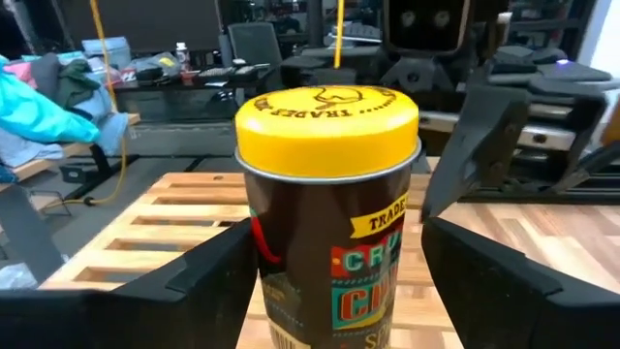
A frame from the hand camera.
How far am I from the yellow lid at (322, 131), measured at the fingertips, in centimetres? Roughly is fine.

Approx. 5 cm.

